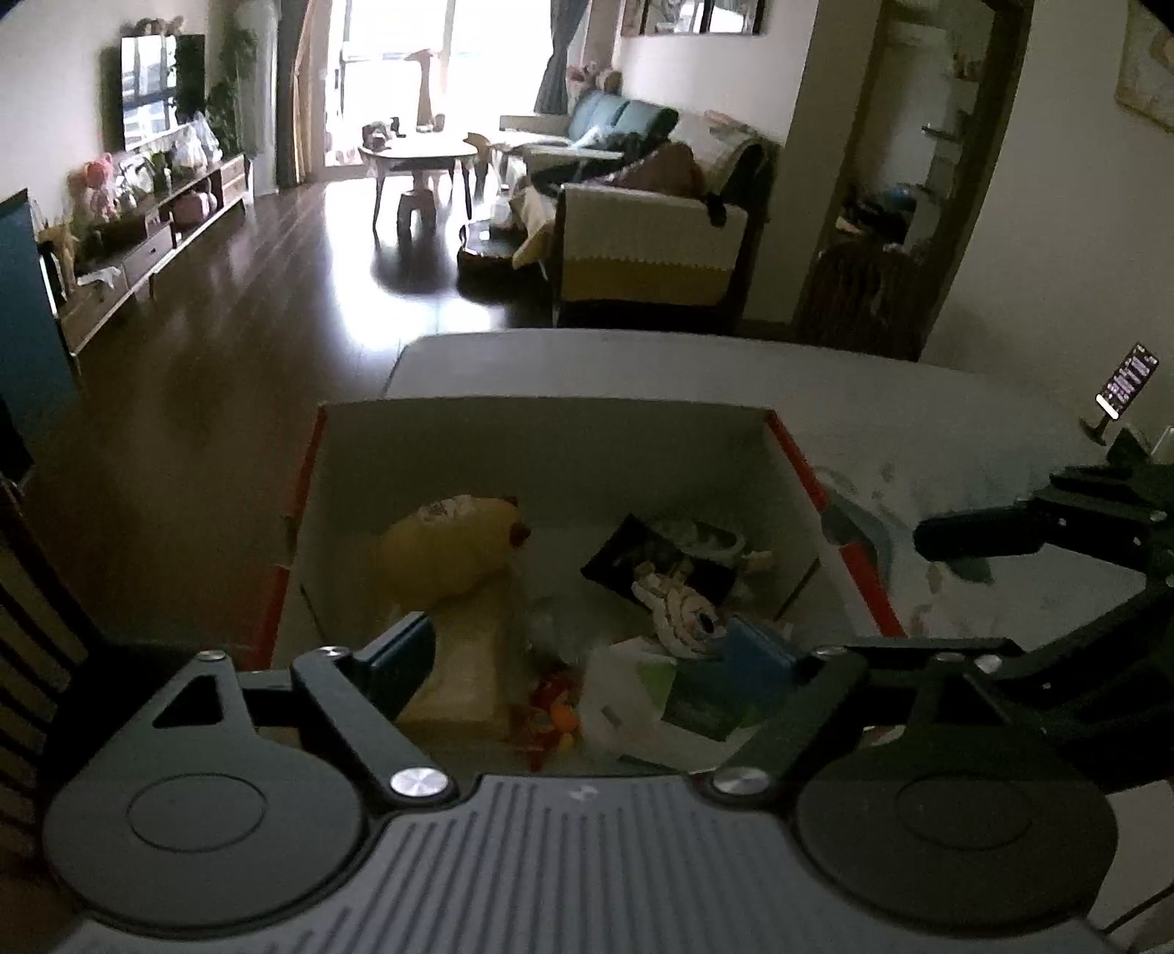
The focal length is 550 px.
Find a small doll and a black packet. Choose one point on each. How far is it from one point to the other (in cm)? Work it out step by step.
Small doll: pixel (679, 606), depth ~ 25.6 cm
Black packet: pixel (646, 558), depth ~ 30.6 cm
Gap in the image plane ~ 2.0 cm
Depth gap = 30.6 - 25.6 = 5.0 cm
Straight-line distance = sqrt(gap in the image plane**2 + depth gap**2) = sqrt(2.0**2 + 5.0**2) = 5.4 cm
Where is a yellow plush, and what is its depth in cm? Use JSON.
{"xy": [452, 547], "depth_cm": 25.4}
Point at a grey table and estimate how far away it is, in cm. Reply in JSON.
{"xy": [918, 412], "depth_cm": 58.7}
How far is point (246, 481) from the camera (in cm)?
136.6
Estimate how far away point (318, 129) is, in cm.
341.1
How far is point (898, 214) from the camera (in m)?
2.844
